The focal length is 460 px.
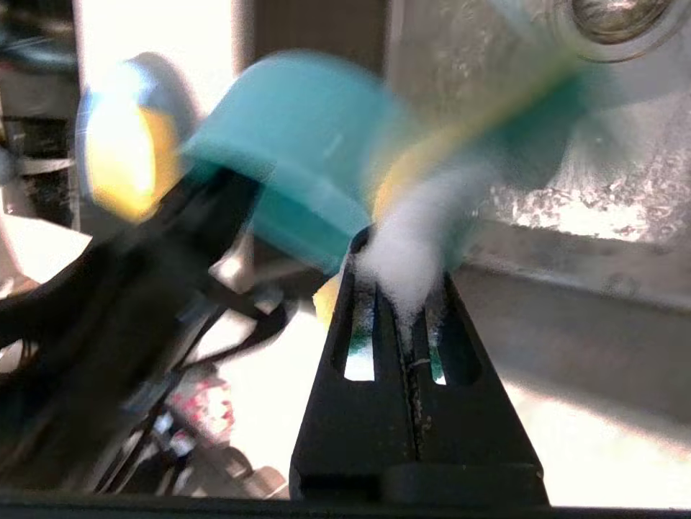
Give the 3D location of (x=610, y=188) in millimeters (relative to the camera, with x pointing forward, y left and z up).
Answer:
(400, -230, 62)

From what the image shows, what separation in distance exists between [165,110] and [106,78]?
0.254ft

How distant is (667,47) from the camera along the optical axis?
0.354 m

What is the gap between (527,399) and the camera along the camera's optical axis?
0.947 ft

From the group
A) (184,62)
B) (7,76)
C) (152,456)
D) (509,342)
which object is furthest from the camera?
(7,76)

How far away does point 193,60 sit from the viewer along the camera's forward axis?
1.423 ft

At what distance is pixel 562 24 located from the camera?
0.397m

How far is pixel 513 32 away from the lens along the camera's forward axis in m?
0.423

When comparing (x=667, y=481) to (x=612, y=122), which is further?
(x=612, y=122)

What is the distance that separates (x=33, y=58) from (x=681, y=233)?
887mm

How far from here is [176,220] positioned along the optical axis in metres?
0.205

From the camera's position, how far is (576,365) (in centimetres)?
30.9

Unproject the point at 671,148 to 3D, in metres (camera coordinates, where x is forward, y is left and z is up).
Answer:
(0.364, -0.259, 0.088)

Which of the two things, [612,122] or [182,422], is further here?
[182,422]

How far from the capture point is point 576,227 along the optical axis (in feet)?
1.394

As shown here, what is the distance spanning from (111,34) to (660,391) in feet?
1.995

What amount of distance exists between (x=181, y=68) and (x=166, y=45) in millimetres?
32

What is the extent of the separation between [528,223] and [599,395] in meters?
0.212

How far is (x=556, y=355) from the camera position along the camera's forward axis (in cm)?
32.3

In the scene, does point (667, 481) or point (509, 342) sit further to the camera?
point (509, 342)

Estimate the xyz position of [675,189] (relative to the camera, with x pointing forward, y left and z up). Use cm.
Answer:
(36.9, -26.5, 5.6)

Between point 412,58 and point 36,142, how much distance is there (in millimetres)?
1077

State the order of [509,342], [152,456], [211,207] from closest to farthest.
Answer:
[211,207]
[509,342]
[152,456]
